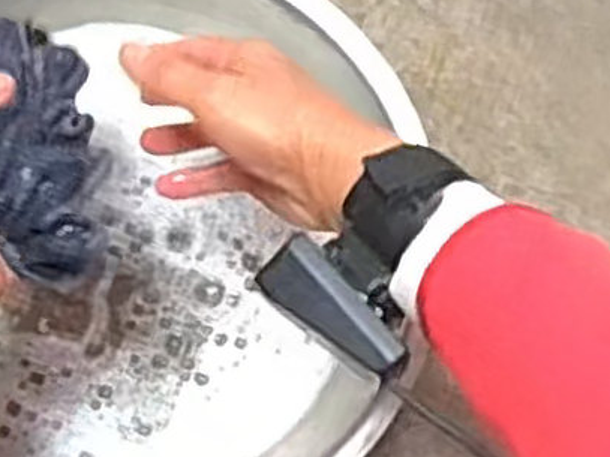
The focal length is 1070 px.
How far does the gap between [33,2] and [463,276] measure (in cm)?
38.7

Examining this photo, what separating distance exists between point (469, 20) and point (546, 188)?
5.25 inches

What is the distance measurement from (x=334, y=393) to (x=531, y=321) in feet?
0.977

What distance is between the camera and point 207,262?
68.8 centimetres

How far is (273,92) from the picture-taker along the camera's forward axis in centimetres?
47.2

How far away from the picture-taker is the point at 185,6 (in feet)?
2.326

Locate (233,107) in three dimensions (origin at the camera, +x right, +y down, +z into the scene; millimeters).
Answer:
(-32, -54, 473)

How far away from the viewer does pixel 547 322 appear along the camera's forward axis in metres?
0.381

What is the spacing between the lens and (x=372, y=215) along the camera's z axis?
44.1cm

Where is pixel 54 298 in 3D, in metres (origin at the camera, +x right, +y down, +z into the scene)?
(-0.157, 0.045, 0.662)

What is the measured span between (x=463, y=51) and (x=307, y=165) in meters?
0.355

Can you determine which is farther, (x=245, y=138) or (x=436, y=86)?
(x=436, y=86)

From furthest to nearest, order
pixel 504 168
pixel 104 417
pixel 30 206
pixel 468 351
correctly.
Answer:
pixel 504 168 → pixel 104 417 → pixel 30 206 → pixel 468 351

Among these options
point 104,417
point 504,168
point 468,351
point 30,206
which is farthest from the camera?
point 504,168

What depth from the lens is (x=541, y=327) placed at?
1.253ft

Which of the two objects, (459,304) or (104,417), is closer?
(459,304)

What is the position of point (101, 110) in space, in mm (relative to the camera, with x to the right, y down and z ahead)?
(-135, -79, 700)

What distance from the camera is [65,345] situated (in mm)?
660

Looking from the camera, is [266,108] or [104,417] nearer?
[266,108]

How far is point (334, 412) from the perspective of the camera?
66.7 centimetres

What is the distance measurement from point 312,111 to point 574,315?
148mm

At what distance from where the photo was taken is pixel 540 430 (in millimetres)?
375

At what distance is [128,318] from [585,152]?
34.2 cm
